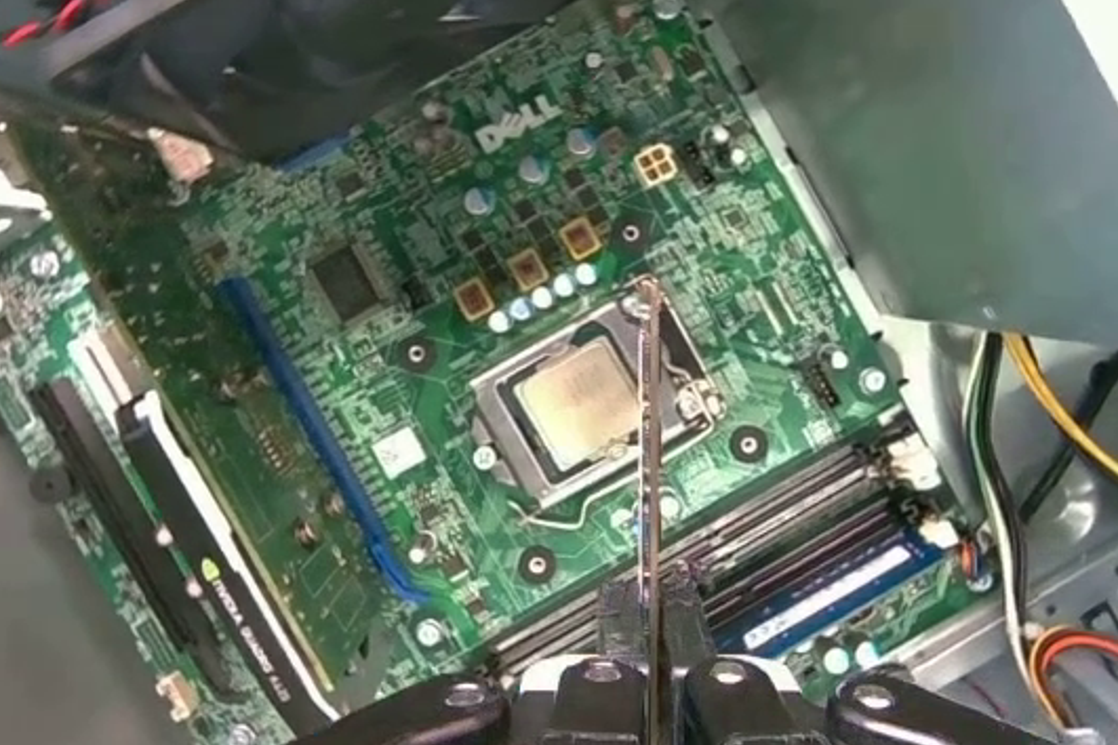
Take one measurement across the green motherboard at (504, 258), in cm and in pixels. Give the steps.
Physical size ≈ 18.3 cm
Edge pixels: (177, 435), (759, 122)
Size in the image = √((759 - 177)² + (435 - 122)²) = 661 px
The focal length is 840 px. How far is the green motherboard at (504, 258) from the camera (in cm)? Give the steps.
Distance = focal length · physical size / size in the image = 840 · 18.3 / 661 = 23.3 cm
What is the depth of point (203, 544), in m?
0.185
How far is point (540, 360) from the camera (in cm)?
25.3
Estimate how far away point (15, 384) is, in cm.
25.2
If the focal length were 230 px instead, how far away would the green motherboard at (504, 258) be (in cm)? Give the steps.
Distance = focal length · physical size / size in the image = 230 · 18.3 / 661 = 6.4 cm
